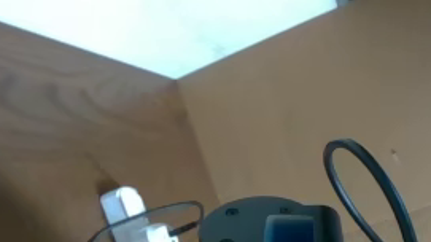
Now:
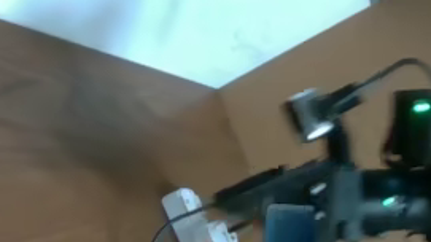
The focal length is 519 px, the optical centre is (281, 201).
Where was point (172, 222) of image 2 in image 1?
[112, 226]
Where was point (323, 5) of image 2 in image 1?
[287, 3]
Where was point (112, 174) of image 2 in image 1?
[45, 170]
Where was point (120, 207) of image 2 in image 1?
[51, 206]
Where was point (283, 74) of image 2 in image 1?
[244, 69]
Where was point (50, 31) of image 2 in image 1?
out of view
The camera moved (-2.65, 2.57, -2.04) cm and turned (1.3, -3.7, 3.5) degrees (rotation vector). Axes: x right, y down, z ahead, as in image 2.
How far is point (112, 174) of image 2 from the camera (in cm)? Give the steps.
Same point in image 1: (45, 170)
Lens distortion: small
Without the rotation = (45, 170) rotated by (-1.3, 3.7, -3.5) degrees = (83, 196)
Parallax in x = 83 - 112 = -29 px
Pixels from centre = 83 - 281 = -198 px
Depth = (focal length * move right - pixels from centre * move ahead) / parallax = (519 * (-2.65) - (-198) * (-2.04)) / (-29) = (-1375.35 - 403.92) / (-29) = -1779.27 / (-29) = 61.4 cm
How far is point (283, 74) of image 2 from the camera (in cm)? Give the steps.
Same point in image 1: (244, 69)
Lens distortion: small
Without the rotation = (244, 69) rotated by (-1.3, 3.7, -3.5) degrees = (270, 83)
Parallax in x = 270 - 283 = -13 px
Pixels from centre = 270 - 281 = -11 px
Depth = (focal length * move right - pixels from centre * move ahead) / parallax = (519 * (-2.65) - (-11) * (-2.04)) / (-13) = (-1375.35 - 22.44) / (-13) = -1397.79 / (-13) = 107.5 cm
